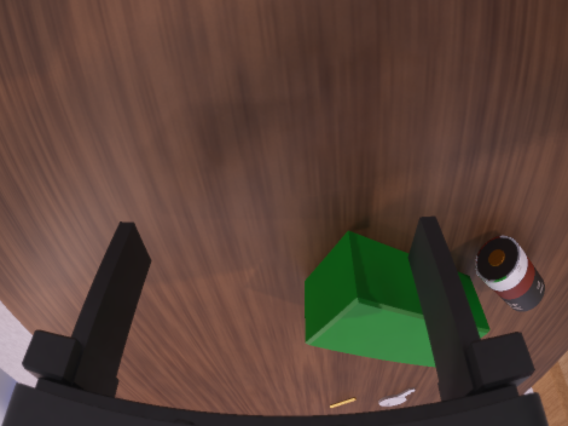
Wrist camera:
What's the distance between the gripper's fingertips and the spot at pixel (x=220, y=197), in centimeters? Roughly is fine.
Around 3 cm to the spot at pixel (x=220, y=197).

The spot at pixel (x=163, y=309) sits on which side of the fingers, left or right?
Left, that's it.

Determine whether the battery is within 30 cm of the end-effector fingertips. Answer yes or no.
Yes.

